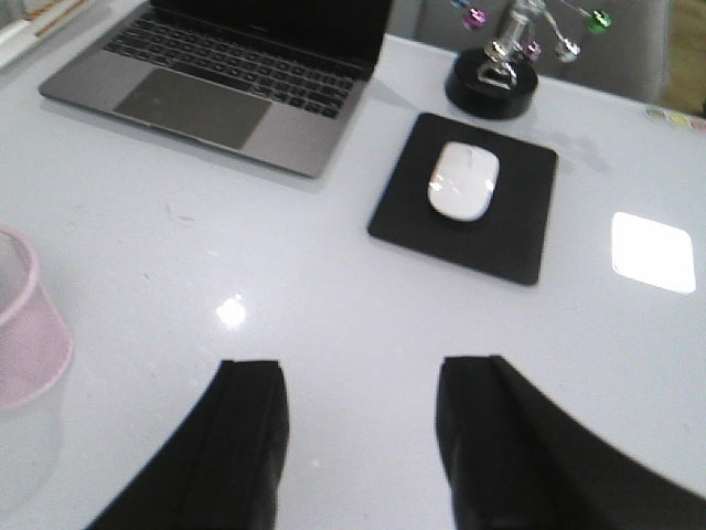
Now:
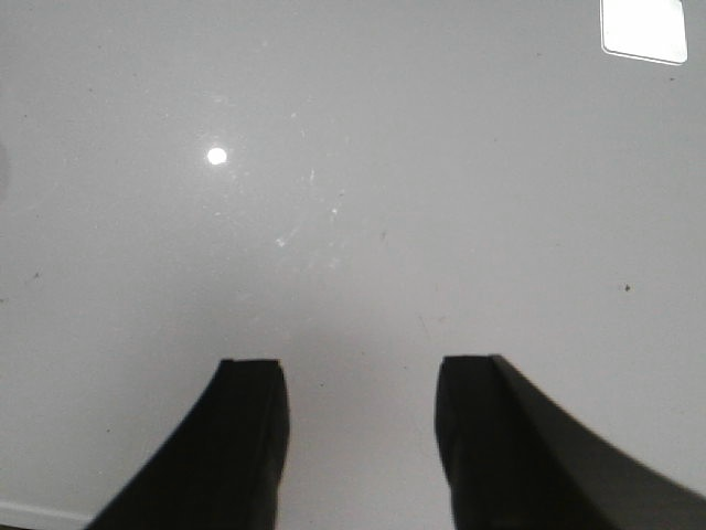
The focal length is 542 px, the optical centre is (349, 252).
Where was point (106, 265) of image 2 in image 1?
out of view
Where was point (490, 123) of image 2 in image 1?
hidden
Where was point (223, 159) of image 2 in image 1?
hidden
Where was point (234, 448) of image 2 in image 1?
on the gripper
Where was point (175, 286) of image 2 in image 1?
out of view
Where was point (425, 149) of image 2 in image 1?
hidden
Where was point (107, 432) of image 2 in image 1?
out of view
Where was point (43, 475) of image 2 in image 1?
out of view
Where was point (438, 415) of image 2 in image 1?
on the gripper
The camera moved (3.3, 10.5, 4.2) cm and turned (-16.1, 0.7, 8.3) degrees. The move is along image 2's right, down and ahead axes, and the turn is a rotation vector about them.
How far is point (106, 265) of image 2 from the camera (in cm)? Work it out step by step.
Match in image 1: out of view, so can't triangulate
Depth by eye ≈ 31.6 cm
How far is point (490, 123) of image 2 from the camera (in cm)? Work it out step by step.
Match in image 1: hidden, so can't triangulate
Depth by eye ≈ 37.4 cm
